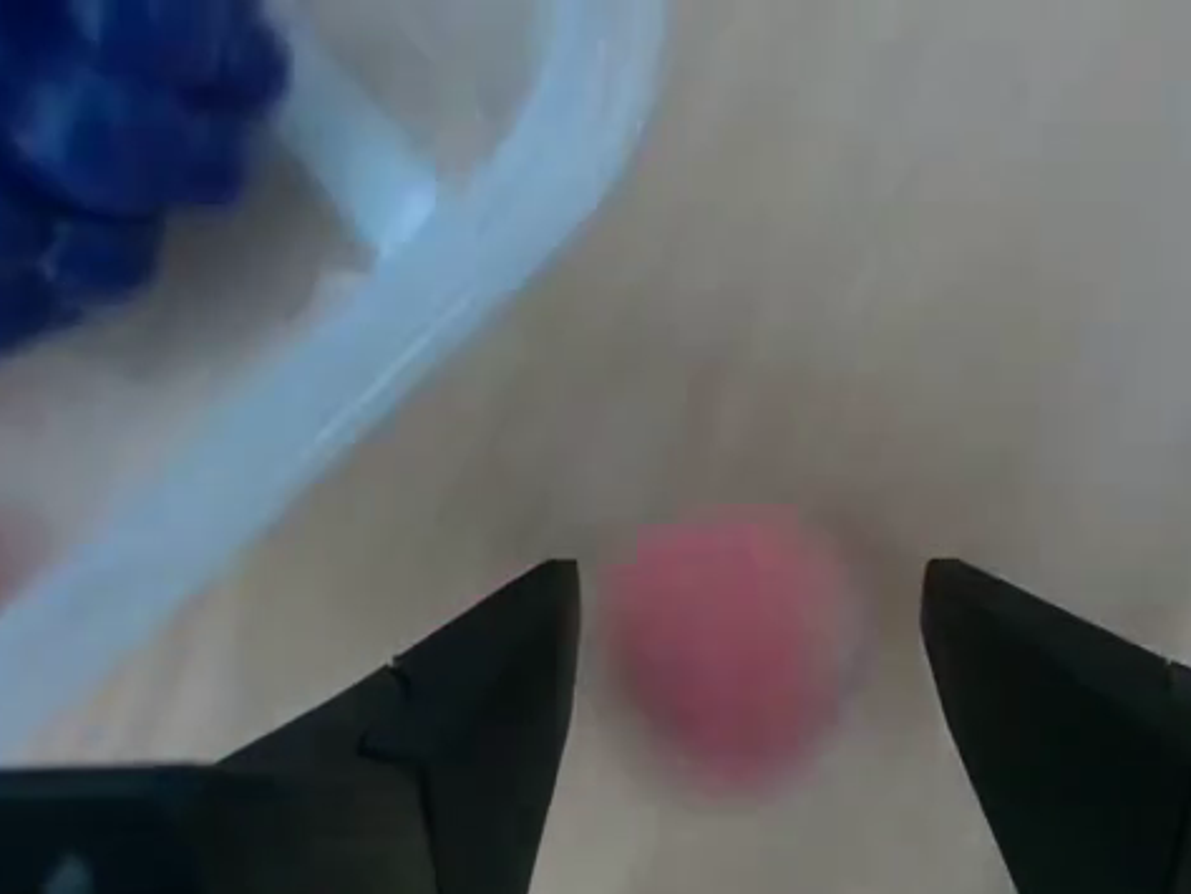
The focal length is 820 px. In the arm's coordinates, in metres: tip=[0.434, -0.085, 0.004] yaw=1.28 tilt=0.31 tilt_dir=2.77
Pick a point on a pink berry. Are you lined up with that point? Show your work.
Pink berry: at (728, 638)
Spot straight below the gripper: (750, 586)
Offset right in the picture ≈ -0.003 m
Offset up in the picture ≈ -0.008 m
Picture right, in the arm's axes = (cos(yaw), sin(yaw)) = (cos(1.28), sin(1.28)) = (0.287, 0.958)
Picture up, in the arm's axes = (-sin(yaw), cos(yaw)) = (-0.958, 0.287)
Move = offset right × picture right + offset up × picture up = -0.003 × (0.287, 0.958) + (-0.008) × (-0.958, 0.287) = (0.007, -0.005) m
New position = tip + move = (0.434, -0.085) + (0.007, -0.005) = (0.441, -0.090) m
Distance to move = √(0.007² + (-0.005)²) = 0.009 m
Lined up (within 0.02 m)? 0.009 < 0.02, so yes
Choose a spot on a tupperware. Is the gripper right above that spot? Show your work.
Tupperware: at (416, 341)
Spot straight below the gripper: (750, 586)
Offset right in the picture ≈ -0.048 m
Offset up in the picture ≈ 0.036 m
Picture right, in the arm's axes = (cos(yaw), sin(yaw)) = (cos(1.28), sin(1.28)) = (0.287, 0.958)
Picture up, in the arm's axes = (-sin(yaw), cos(yaw)) = (-0.958, 0.287)
Move = offset right × picture right + offset up × picture up = -0.048 × (0.287, 0.958) + 0.036 × (-0.958, 0.287) = (-0.048, -0.036) m
New position = tip + move = (0.434, -0.085) + (-0.048, -0.036) = (0.386, -0.121) m
Distance to move = √((-0.048)² + (-0.036)²) = 0.060 m
Lined up (within 0.02 m)? 0.060 ≥ 0.02, so no
